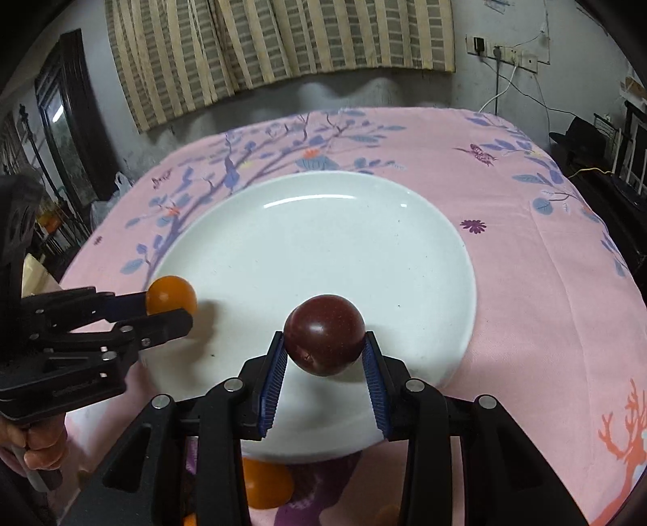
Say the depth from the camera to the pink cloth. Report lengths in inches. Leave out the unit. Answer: 4.8
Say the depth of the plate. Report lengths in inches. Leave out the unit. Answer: 9.0
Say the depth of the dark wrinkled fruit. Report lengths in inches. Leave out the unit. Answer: 3.9
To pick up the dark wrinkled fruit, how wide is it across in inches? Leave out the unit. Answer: 1.4
